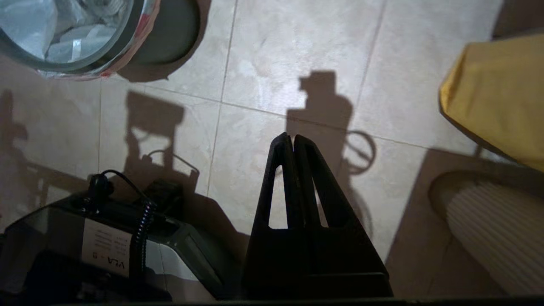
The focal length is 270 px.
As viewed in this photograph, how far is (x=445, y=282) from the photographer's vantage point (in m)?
0.69

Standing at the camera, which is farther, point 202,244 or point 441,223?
point 441,223

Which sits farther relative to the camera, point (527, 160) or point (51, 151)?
point (51, 151)

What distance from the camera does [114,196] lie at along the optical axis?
74.9 centimetres

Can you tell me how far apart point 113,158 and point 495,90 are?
2.750ft

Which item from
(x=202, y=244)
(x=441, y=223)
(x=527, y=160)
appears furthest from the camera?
(x=441, y=223)

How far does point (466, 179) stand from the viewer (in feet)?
1.86

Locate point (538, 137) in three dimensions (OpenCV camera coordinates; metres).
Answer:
(0.376, -0.022, 0.380)

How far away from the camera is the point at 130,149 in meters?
0.71

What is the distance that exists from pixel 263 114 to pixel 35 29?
16.50 inches

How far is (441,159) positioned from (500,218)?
0.20 metres

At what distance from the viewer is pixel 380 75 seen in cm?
58.7

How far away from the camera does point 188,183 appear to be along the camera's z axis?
28.13 inches

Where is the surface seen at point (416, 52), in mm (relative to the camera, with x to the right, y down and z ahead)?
(302, -208, 566)

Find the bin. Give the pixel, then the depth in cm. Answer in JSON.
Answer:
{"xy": [169, 34], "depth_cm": 48.7}

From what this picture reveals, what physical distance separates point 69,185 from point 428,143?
3.078ft

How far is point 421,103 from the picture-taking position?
0.59m

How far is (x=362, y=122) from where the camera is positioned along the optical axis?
61.8 centimetres
